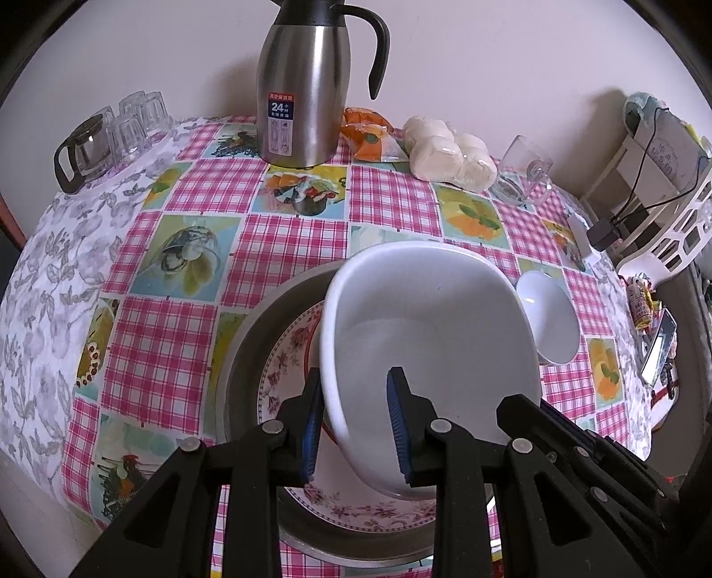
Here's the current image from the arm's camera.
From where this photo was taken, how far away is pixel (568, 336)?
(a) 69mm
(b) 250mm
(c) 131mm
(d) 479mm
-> b
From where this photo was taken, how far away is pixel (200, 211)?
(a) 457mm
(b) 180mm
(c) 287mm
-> c
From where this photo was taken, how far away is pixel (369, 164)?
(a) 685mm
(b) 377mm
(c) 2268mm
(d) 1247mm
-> b
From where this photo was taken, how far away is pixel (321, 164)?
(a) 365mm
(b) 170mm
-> a
